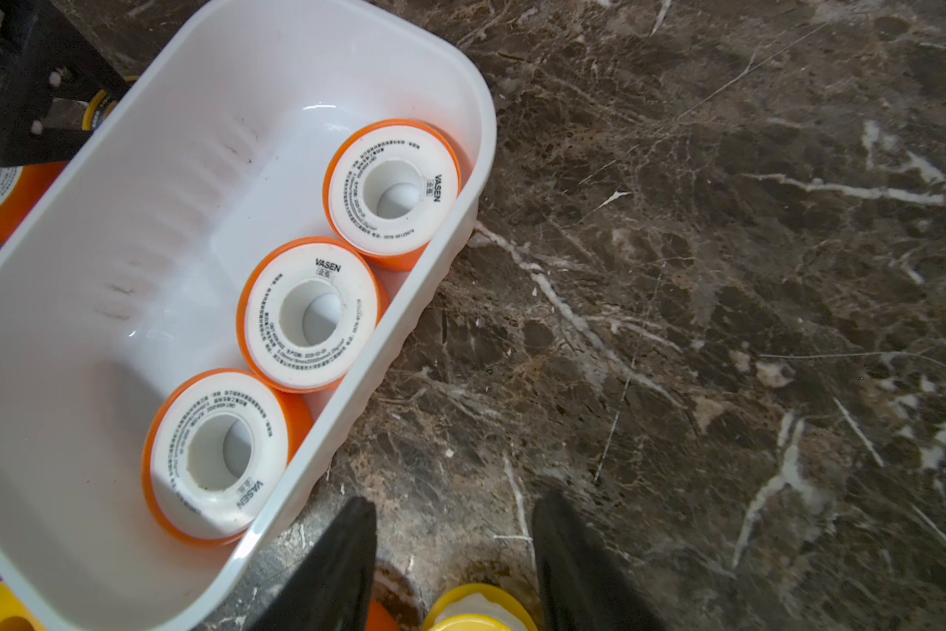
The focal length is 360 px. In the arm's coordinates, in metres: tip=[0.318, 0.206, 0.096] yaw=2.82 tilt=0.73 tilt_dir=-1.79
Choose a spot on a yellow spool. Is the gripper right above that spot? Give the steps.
Yellow spool: pixel (446, 600)
Where the gripper would land: (471, 465)
Offset right in the image ≈ -0.012 m
Offset up in the image ≈ -0.055 m
Image right, in the arm's axes = (cos(yaw), sin(yaw)) = (cos(2.82), sin(2.82)) = (-0.949, 0.316)
Image up, in the arm's axes = (-sin(yaw), cos(yaw)) = (-0.316, -0.949)
Move = offset right * image right + offset up * image up = -0.012 * (-0.949, 0.316) + (-0.055) * (-0.316, -0.949) = (0.029, 0.048) m
Target = tip + move = (0.318, 0.206) + (0.029, 0.048) = (0.347, 0.254) m
Length of the move = sqrt(0.029^2 + 0.048^2) = 0.056 m
Lined up (within 0.02 m)? 0.056 >= 0.02, so no
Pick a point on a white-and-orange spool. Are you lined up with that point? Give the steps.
White-and-orange spool: pixel (393, 181)
Where the gripper would land: (471, 465)
Offset right in the image ≈ -0.041 m
Offset up in the image ≈ 0.136 m
Image right, in the arm's axes = (cos(yaw), sin(yaw)) = (cos(2.82), sin(2.82)) = (-0.949, 0.316)
Image up, in the arm's axes = (-sin(yaw), cos(yaw)) = (-0.316, -0.949)
Move = offset right * image right + offset up * image up = -0.041 * (-0.949, 0.316) + 0.136 * (-0.316, -0.949) = (-0.004, -0.142) m
Target = tip + move = (0.318, 0.206) + (-0.004, -0.142) = (0.314, 0.064) m
Length of the move = sqrt((-0.004)^2 + (-0.142)^2) = 0.142 m
Lined up (within 0.02 m)? 0.142 >= 0.02, so no
